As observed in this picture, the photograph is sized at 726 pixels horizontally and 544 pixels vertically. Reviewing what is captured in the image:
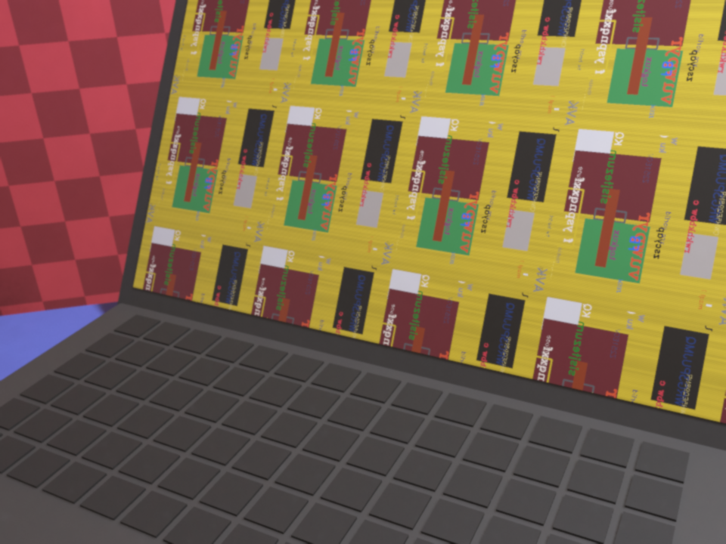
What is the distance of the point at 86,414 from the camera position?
0.31m

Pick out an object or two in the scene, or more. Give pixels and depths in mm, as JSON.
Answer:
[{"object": "laptop", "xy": [404, 288], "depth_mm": 327}]

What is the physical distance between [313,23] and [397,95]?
6.1cm

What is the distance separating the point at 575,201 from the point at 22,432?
241 millimetres

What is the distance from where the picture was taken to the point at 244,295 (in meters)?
0.36

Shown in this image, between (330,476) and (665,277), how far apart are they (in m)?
0.14

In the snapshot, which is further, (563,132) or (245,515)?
(563,132)

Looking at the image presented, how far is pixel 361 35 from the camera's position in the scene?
0.35 meters

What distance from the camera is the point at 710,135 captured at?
28.0cm

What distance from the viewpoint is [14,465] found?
0.935 feet

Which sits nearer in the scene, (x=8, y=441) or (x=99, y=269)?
(x=8, y=441)

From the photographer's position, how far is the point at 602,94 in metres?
0.30

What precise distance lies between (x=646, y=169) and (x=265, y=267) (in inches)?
6.92

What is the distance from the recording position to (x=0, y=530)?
256mm

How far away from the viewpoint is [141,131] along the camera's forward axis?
1.967 ft

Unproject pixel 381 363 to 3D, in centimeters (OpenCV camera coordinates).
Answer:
(0.8, 4.0, 32.9)

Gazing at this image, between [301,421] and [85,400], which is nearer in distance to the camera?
[301,421]

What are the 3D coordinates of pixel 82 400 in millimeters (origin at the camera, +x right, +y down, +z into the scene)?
(-120, 55, 319)
